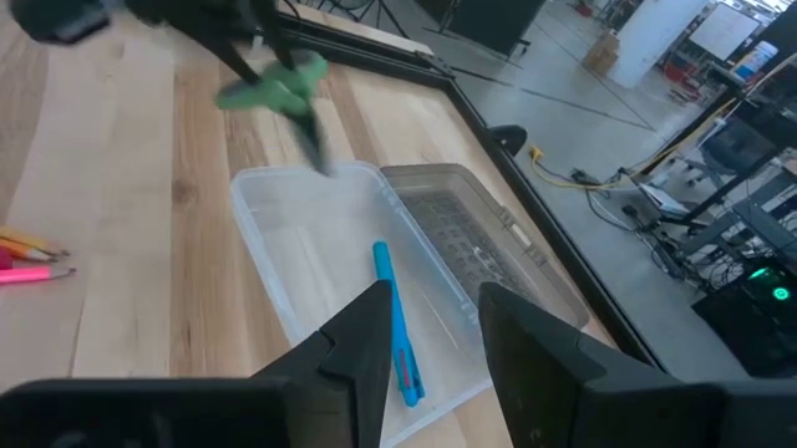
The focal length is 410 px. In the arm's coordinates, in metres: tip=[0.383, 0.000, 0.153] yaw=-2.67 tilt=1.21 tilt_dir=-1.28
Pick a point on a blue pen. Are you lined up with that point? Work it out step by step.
Blue pen: pixel (411, 385)
Where the gripper would land, going straight down: below the picture
Error right in the picture ≈ 0.068 m
Error up in the picture ≈ 0.054 m
Picture right, in the arm's axes = (cos(yaw), sin(yaw)) = (cos(-2.67), sin(-2.67)) = (-0.891, -0.454)
Picture up, in the arm's axes = (-sin(yaw), cos(yaw)) = (0.454, -0.891)
Move = error right × picture right + error up × picture up = 0.068 × (-0.891, -0.454) + 0.054 × (0.454, -0.891) = (-0.036, -0.079) m
Goal = tip + move = (0.383, 0.000) + (-0.036, -0.079) = (0.347, -0.079) m
Distance to move = √((-0.036)² + (-0.079)²) = 0.087 m
Lined up (within 0.02 m)? 0.087 ≥ 0.02, so no
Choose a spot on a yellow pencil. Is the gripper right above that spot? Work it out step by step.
Yellow pencil: pixel (9, 234)
Where the gripper would land, going straight down: below the picture
Error right in the picture ≈ -0.183 m
Error up in the picture ≈ 0.101 m
Picture right, in the arm's axes = (cos(yaw), sin(yaw)) = (cos(-2.67), sin(-2.67)) = (-0.891, -0.454)
Picture up, in the arm's axes = (-sin(yaw), cos(yaw)) = (0.454, -0.891)
Move = error right × picture right + error up × picture up = -0.183 × (-0.891, -0.454) + 0.101 × (0.454, -0.891) = (0.209, -0.007) m
Goal = tip + move = (0.383, 0.000) + (0.209, -0.007) = (0.592, -0.007) m
Distance to move = √(0.209² + (-0.007)²) = 0.209 m
Lined up (within 0.02 m)? 0.209 ≥ 0.02, so no
